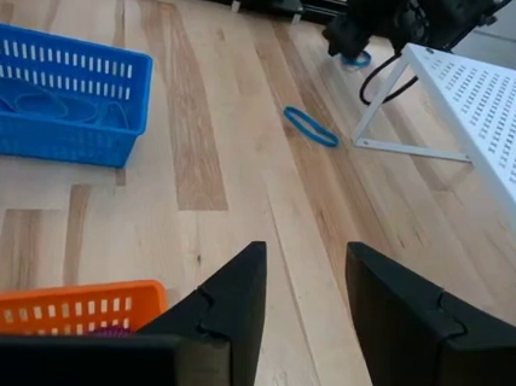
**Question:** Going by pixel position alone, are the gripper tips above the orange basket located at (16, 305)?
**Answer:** Yes

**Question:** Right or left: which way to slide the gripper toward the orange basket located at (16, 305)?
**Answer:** Left

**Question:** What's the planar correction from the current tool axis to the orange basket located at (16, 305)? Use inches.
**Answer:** Left: 5.9 inches, down: 3.1 inches

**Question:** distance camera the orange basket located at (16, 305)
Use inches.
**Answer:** 8.4 inches

